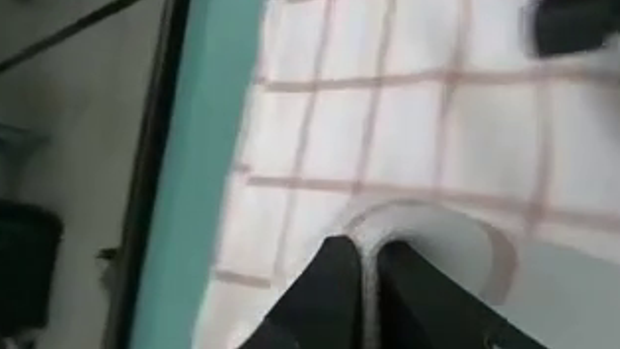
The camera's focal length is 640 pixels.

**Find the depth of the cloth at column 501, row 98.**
0.30m.

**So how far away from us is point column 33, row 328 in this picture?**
2.73m.

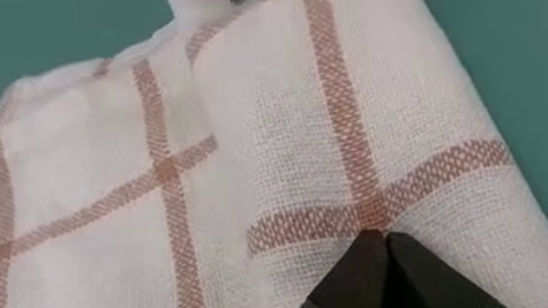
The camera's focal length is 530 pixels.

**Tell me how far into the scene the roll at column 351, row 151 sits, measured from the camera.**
0.11m.

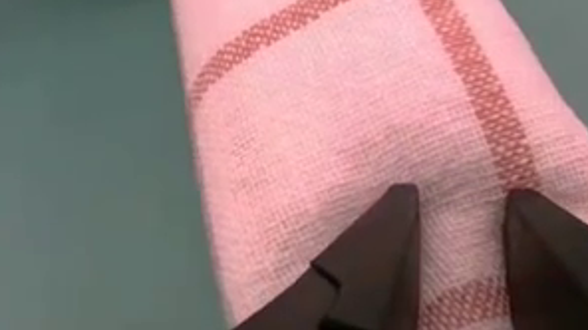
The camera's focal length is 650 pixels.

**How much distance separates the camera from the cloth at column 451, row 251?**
0.10m.

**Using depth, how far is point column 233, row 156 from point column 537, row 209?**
0.06m.

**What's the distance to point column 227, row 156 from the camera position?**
0.12m.

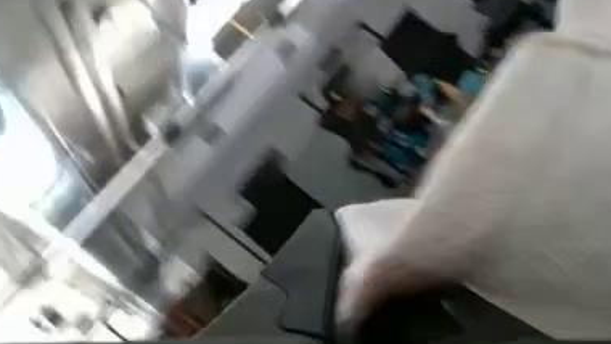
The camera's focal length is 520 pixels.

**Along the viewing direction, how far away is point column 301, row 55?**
4.17m.

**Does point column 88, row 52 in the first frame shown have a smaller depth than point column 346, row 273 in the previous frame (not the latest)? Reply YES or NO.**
NO.

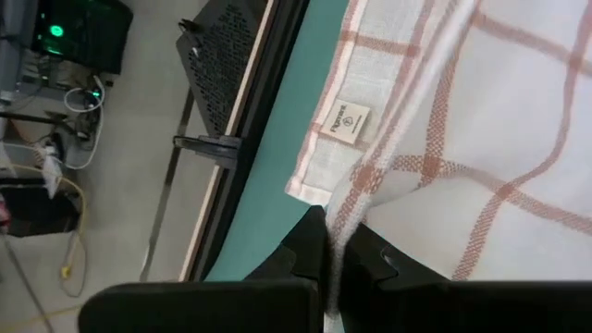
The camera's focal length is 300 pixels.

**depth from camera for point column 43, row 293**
3.01m.

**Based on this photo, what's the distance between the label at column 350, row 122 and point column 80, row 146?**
3.08m.

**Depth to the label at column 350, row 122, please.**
0.21m.

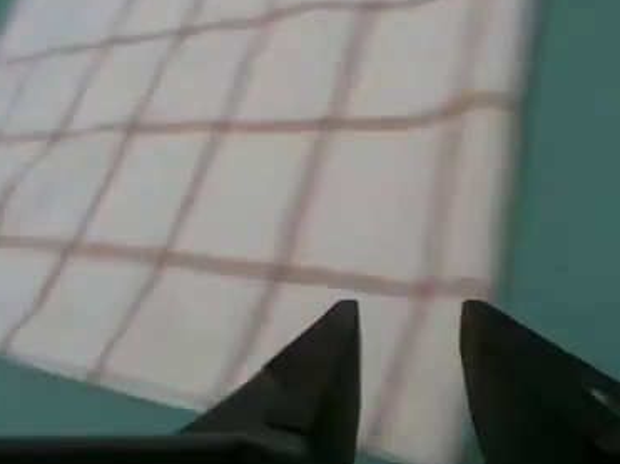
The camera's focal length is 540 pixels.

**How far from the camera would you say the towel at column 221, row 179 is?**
0.22m.

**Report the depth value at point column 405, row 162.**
0.18m.

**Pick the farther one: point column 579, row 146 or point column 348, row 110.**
Point column 348, row 110.

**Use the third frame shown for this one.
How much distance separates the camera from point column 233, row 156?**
0.12m.

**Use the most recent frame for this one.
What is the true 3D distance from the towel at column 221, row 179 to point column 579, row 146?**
0.13m.

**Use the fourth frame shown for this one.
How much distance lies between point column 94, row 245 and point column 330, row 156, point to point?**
1.90m.

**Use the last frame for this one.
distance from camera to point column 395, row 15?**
0.21m.

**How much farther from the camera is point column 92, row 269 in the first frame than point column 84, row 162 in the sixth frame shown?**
2.26m.

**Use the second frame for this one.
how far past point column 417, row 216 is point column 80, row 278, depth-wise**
0.03m.

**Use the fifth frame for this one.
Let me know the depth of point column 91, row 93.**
2.35m.

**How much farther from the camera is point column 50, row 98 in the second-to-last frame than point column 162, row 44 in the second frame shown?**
2.13m.

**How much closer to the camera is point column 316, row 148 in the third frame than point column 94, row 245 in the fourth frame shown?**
3.76m.

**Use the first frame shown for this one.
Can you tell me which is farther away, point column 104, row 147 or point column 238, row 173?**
Point column 104, row 147.

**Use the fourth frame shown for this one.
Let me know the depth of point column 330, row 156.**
4.00m.

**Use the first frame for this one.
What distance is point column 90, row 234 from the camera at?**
2.59m.

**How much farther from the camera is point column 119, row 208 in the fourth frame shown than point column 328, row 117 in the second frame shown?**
3.80m.

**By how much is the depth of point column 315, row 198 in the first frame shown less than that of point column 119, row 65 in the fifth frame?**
1.82m.

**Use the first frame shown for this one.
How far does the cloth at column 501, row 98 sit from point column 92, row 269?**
2.46m.

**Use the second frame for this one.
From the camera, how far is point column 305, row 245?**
0.10m.

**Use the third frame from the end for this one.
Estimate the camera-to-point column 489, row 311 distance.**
0.07m.

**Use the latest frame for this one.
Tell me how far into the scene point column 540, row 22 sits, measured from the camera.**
0.18m.

